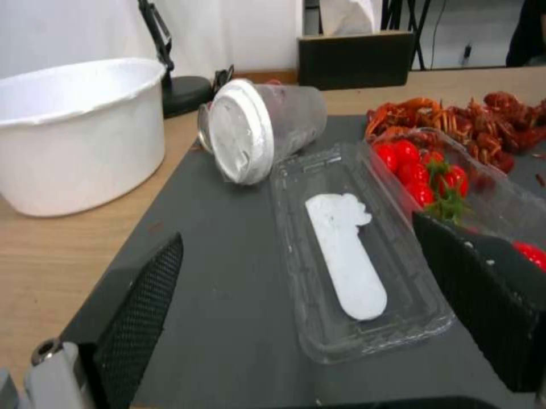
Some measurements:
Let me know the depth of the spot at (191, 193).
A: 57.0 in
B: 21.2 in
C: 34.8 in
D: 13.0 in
D

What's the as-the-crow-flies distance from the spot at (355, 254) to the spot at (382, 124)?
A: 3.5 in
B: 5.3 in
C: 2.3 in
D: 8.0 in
D

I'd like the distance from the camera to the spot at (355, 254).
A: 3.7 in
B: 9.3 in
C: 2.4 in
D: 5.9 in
B

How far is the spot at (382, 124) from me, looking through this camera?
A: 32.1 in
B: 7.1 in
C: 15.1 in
C

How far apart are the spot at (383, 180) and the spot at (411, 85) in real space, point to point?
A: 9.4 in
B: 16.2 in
B

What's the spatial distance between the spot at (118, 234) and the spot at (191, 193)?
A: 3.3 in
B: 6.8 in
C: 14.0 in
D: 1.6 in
A

